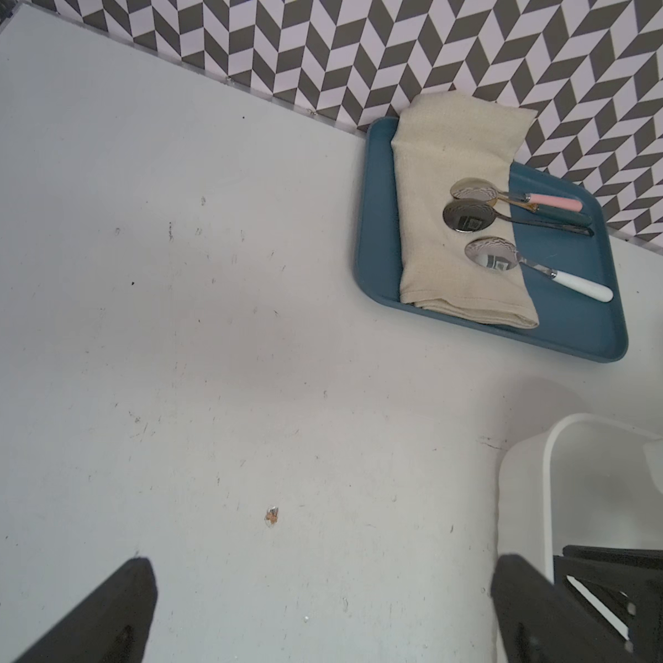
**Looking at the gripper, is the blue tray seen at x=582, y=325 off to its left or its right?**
Looks like right.

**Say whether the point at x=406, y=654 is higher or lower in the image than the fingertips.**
In the image, the point at x=406, y=654 appears lower than the fingertips.

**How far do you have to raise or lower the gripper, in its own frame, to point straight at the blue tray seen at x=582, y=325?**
You'd move 0.08 metres down.

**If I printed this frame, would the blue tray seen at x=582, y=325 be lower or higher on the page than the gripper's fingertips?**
In the frame, the blue tray seen at x=582, y=325 appears higher than the gripper's fingertips.

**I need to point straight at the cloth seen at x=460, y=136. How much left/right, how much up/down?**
Shift it 0.19 metres right and 0.09 metres up.

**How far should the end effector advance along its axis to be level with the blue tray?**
0.31 metres more.

